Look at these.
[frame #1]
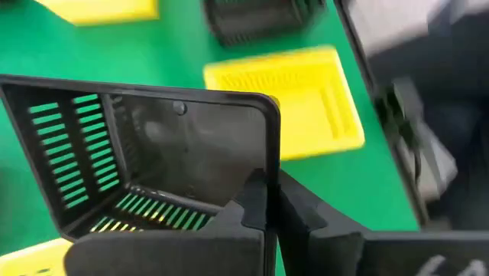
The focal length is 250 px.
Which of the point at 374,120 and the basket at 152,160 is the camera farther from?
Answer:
the point at 374,120
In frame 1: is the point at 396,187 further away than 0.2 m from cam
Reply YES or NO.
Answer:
YES
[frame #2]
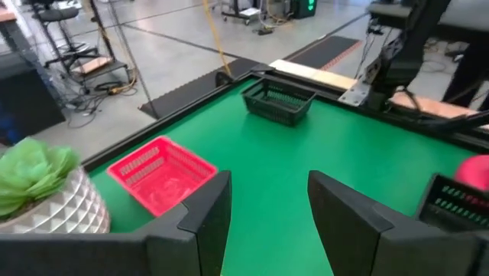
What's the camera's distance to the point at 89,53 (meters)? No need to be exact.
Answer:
3.15 m
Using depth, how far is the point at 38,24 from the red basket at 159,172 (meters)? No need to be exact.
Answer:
3.55 m
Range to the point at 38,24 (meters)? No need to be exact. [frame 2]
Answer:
2.83 m
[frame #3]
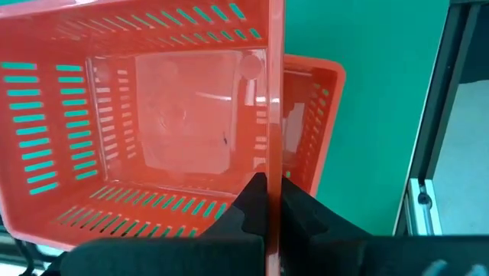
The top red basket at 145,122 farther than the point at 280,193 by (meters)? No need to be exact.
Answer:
0.10 m
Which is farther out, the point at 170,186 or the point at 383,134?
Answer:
the point at 383,134
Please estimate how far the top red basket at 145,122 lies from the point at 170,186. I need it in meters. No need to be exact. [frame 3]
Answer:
0.05 m
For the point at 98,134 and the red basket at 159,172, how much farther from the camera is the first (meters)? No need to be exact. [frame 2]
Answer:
1.61 m
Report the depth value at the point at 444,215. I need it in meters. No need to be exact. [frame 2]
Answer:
0.36 m
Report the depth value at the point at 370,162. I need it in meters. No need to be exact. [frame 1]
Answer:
0.31 m
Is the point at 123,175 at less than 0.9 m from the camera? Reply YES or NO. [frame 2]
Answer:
YES
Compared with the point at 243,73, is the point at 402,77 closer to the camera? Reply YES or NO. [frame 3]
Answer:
NO
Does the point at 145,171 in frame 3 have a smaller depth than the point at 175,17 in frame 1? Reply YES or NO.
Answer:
YES
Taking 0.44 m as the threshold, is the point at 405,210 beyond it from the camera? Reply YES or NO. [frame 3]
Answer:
NO
